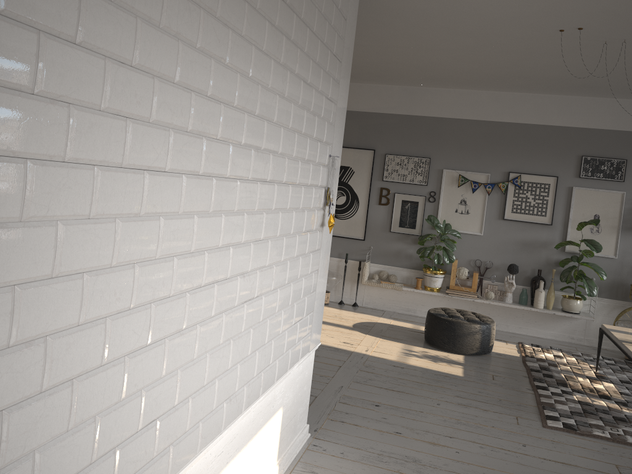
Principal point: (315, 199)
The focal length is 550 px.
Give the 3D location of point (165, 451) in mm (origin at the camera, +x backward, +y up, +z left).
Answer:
(-1662, -766, 459)

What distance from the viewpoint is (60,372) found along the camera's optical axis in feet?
3.84

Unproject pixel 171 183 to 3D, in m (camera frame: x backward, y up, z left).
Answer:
(-1.51, 0.04, 0.40)

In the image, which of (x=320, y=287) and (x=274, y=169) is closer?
(x=274, y=169)

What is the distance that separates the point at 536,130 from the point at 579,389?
10.6 feet

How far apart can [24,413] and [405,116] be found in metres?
6.60

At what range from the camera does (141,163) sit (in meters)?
1.36

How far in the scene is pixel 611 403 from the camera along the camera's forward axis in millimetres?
4591

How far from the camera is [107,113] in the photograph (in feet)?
4.03

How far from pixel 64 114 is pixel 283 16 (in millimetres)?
1262

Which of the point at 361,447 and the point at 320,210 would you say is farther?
the point at 361,447

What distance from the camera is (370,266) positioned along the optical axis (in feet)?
24.2

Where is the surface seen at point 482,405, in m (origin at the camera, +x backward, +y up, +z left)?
(-4.26, -1.60, -1.30)

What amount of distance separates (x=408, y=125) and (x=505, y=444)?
4.47 m

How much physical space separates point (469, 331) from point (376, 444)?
2.46 m

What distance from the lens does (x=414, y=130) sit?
23.7 ft

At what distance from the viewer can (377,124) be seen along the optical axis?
7.36 metres

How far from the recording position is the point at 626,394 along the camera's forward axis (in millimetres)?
4877

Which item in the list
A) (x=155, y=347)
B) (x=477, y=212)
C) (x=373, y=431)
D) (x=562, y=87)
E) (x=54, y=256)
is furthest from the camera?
(x=477, y=212)

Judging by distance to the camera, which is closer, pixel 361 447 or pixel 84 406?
pixel 84 406

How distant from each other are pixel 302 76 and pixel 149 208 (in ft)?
4.13

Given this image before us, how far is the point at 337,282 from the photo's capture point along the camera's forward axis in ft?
23.7

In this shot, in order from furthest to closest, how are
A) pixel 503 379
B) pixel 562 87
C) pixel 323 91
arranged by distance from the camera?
pixel 562 87 → pixel 503 379 → pixel 323 91
